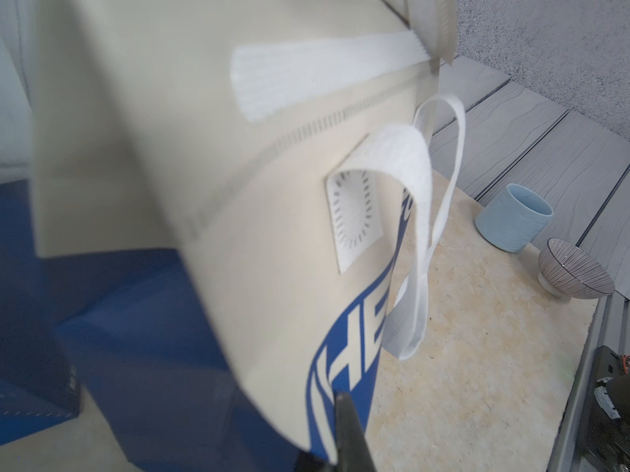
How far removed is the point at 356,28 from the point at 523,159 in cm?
66.8

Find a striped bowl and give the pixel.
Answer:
[575, 271]

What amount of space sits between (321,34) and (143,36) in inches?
1.37

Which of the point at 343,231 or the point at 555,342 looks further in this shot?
the point at 555,342

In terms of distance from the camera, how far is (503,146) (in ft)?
1.905

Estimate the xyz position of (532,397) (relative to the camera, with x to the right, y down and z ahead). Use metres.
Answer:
(0.261, 0.180, 0.296)

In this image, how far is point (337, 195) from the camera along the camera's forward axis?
0.066 m

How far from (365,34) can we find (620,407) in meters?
0.483

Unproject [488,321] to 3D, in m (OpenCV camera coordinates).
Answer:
(0.244, 0.113, 0.359)

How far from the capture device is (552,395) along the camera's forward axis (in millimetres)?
305

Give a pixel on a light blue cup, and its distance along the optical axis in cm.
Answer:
(513, 218), 45.7 cm

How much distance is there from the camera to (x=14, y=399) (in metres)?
0.138

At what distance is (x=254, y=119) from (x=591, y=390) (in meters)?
0.492

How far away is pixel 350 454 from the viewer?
6.2 cm

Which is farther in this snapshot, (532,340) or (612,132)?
(612,132)

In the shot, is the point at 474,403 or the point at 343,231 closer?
the point at 343,231

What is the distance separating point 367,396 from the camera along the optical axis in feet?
0.318

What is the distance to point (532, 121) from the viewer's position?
53.7cm

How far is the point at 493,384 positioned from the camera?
11.59 inches
